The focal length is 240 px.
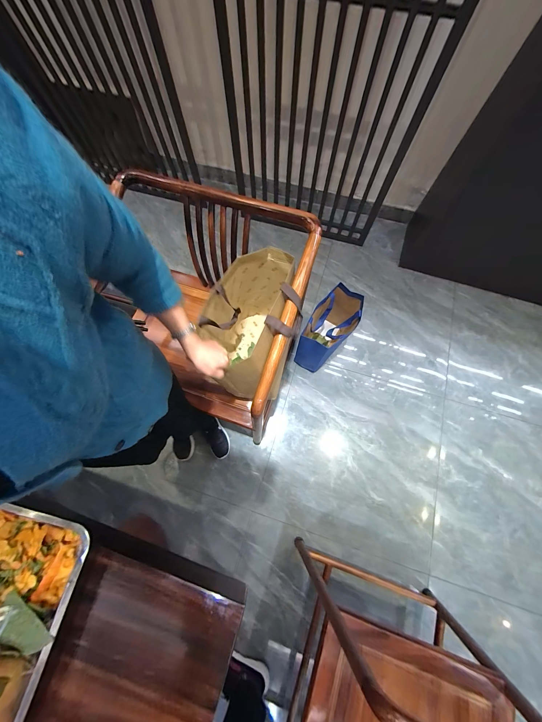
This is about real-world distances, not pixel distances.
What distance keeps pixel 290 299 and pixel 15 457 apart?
1.767 feet

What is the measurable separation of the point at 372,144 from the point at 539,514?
1.987 m

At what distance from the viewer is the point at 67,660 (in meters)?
0.405

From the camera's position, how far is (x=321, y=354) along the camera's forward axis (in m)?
1.031

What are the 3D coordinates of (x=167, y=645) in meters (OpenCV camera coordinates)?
(-0.177, 0.487, 0.410)

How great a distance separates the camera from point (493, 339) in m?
1.361

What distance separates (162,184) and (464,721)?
5.575ft

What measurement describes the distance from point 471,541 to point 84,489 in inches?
70.18

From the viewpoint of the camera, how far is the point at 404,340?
1362mm

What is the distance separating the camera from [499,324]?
138.3cm

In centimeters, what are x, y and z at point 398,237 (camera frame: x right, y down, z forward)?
(85.9, -83.2, 161.4)

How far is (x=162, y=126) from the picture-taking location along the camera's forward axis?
4.898 ft

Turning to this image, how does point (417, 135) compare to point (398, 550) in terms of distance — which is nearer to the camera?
point (398, 550)

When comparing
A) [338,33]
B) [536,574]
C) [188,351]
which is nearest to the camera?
[188,351]

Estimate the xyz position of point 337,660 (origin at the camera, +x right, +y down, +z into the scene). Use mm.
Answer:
(252, 1133, 907)

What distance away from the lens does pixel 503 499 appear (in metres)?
1.128

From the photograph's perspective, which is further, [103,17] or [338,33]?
[103,17]

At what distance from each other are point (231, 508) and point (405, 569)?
0.807 meters

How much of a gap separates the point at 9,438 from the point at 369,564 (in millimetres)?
1353

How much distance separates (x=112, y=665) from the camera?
1.322 feet

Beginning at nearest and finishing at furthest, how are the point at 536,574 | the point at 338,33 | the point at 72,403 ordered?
the point at 72,403
the point at 338,33
the point at 536,574

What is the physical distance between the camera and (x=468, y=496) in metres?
1.121

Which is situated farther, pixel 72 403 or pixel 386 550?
pixel 386 550
